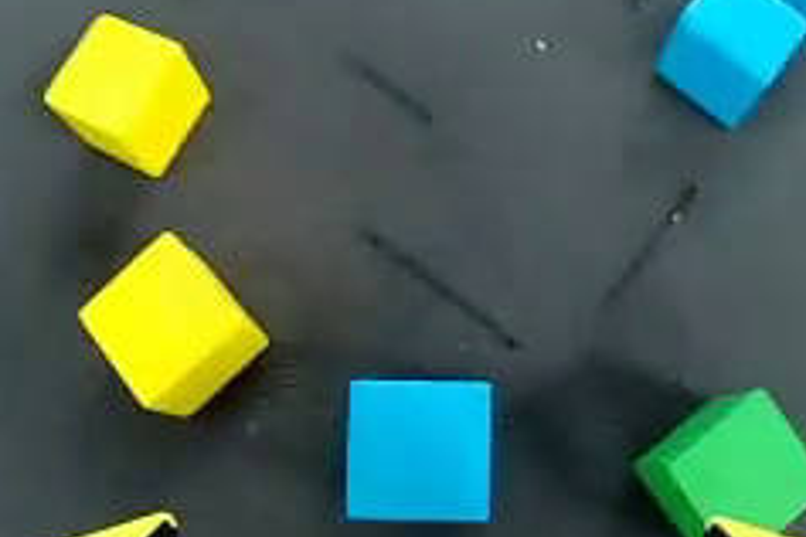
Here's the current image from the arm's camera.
1. how wide the lone blue cube near 423,450 is? Tell me briefly.
My estimate is 31 millimetres.
2. distance from the green cube near 729,460 to the lone blue cube near 423,450? Tell me briefly.
Looks like 67 millimetres.
